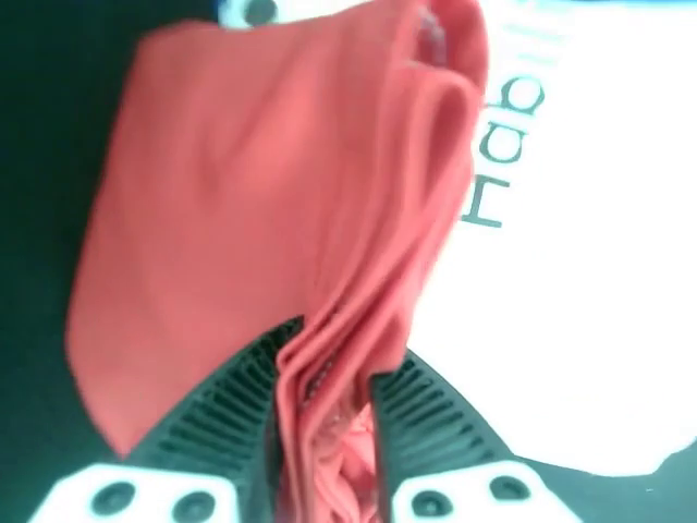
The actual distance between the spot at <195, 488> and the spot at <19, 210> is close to 18.8 cm.
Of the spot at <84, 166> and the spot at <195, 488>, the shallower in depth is the spot at <195, 488>.
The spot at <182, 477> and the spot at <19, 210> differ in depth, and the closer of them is the spot at <182, 477>.
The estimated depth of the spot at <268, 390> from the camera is 10.1 cm.
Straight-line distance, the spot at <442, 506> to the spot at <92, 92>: 20.8 cm.
